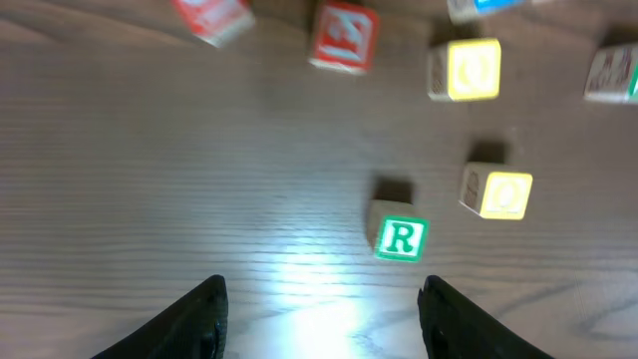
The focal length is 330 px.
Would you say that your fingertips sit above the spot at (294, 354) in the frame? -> yes
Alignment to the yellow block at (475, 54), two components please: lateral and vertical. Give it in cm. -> right 8.5, up 5.6
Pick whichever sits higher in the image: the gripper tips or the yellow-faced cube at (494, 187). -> the yellow-faced cube at (494, 187)
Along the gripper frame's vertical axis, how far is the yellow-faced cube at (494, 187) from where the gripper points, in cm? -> down 2.0
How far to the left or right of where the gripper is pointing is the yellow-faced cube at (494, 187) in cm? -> right 10.8
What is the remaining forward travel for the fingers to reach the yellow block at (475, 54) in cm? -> 11.9
